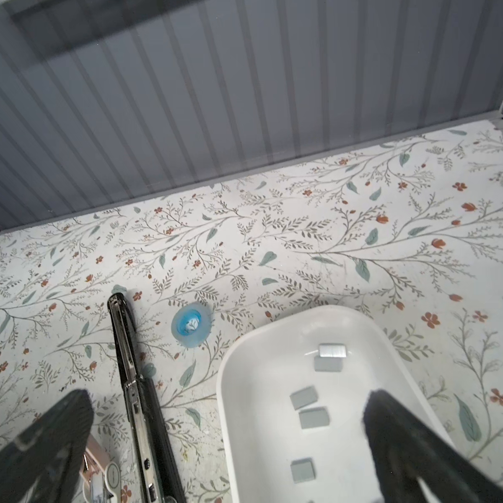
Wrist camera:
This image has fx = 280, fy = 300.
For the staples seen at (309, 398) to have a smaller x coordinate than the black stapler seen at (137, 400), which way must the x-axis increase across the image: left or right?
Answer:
left
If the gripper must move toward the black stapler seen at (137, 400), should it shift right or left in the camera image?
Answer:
left
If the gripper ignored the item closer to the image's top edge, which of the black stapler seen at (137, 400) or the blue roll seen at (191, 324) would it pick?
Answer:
the black stapler
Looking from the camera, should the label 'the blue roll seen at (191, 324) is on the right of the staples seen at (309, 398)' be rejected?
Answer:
yes
